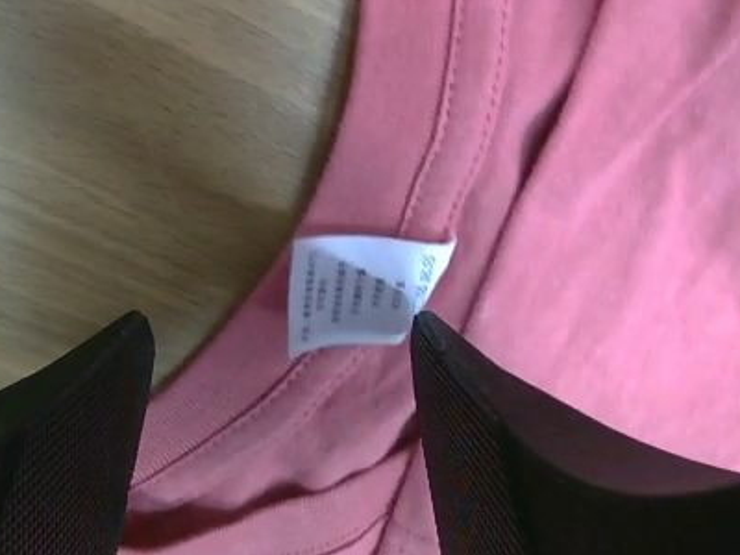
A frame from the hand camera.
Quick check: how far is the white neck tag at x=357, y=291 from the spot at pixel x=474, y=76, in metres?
approx 0.049 m
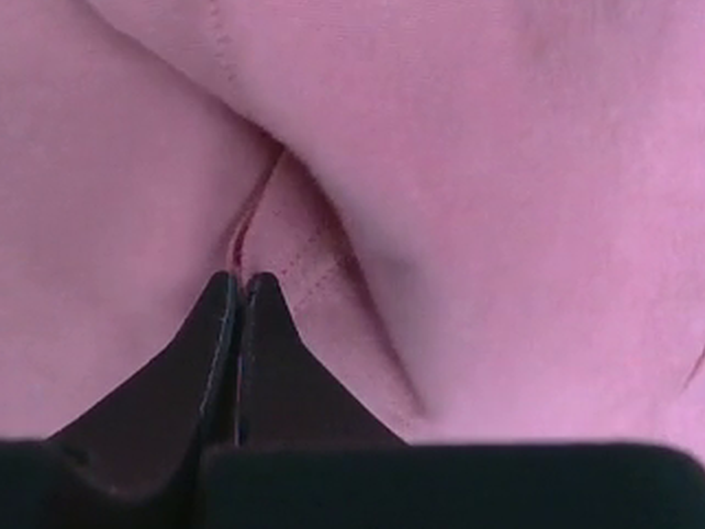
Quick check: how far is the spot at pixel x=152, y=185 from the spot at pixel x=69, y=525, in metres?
approx 0.118 m
